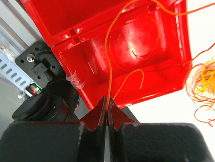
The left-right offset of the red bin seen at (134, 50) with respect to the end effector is 5 cm to the right.
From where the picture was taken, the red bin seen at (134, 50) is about 23 cm away.
